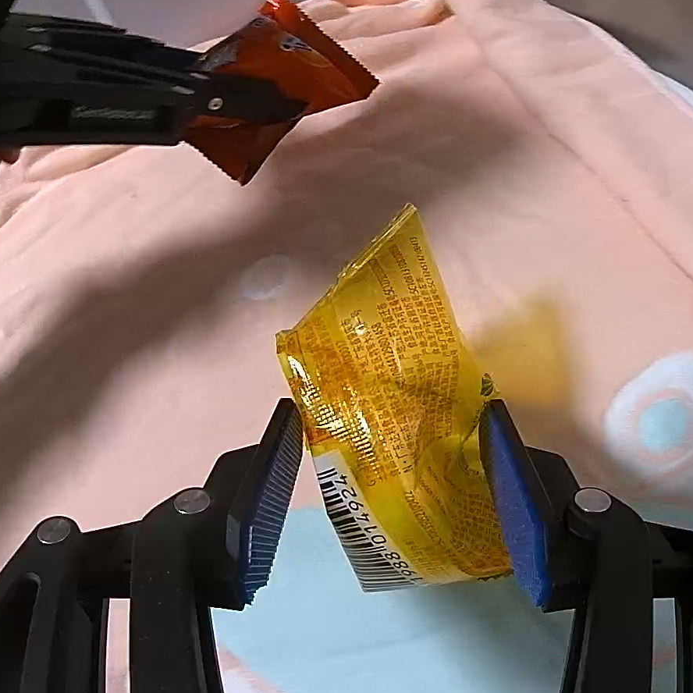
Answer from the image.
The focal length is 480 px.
The Euclidean distance from the peach towel @ (140,307) to the yellow wrapper @ (389,385) measures 17 centimeters.
The yellow wrapper measures 5 centimeters across.
Measured from the camera, the peach towel is 23 centimeters away.
